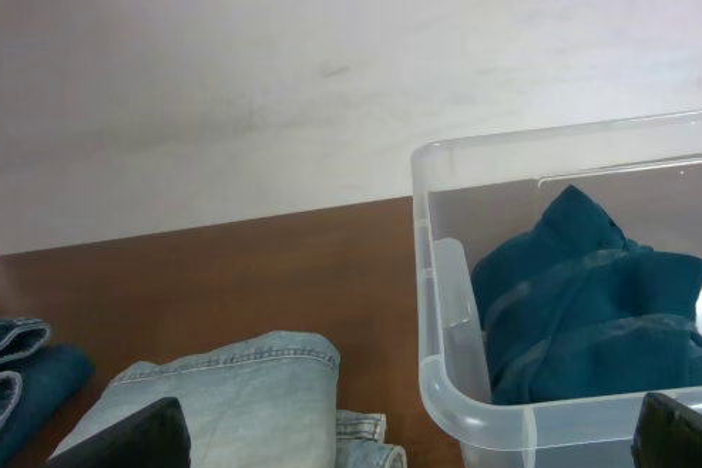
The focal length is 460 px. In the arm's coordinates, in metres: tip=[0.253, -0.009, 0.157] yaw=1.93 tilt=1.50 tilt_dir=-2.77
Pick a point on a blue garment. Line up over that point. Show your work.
Blue garment: at (20, 379)
Where the gripper would land: below the image
Offset right in the image ≈ -0.275 m
Offset up in the image ≈ 0.153 m
Image right, in the arm's axes = (cos(yaw), sin(yaw)) = (cos(1.93), sin(1.93)) = (-0.352, 0.936)
Image up, in the arm's axes = (-sin(yaw), cos(yaw)) = (-0.936, -0.352)
Move = offset right · image right + offset up · image up = -0.275 · (-0.352, 0.936) + 0.153 · (-0.936, -0.352) = (-0.046, -0.311) m
Target = tip + move = (0.253, -0.009) + (-0.046, -0.311) = (0.207, -0.320) m
Length of the move = √((-0.046)² + (-0.311)²) = 0.314 m
Already lined up (within 0.02 m)? 0.314 ≥ 0.02, so no
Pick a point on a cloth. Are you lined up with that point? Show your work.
Cloth: at (587, 298)
Where the gripper would land: below the image
Offset right in the image ≈ 0.092 m
Offset up in the image ≈ 0.163 m
Image right, in the arm's axes = (cos(yaw), sin(yaw)) = (cos(1.93), sin(1.93)) = (-0.352, 0.936)
Image up, in the arm's axes = (-sin(yaw), cos(yaw)) = (-0.936, -0.352)
Move = offset right · image right + offset up · image up = 0.092 · (-0.352, 0.936) + 0.163 · (-0.936, -0.352) = (-0.185, 0.029) m
Target = tip + move = (0.253, -0.009) + (-0.185, 0.029) = (0.068, 0.020) m
Length of the move = √((-0.185)² + 0.029²) = 0.187 m
Lined up (within 0.02 m)? 0.187 ≥ 0.02, so no
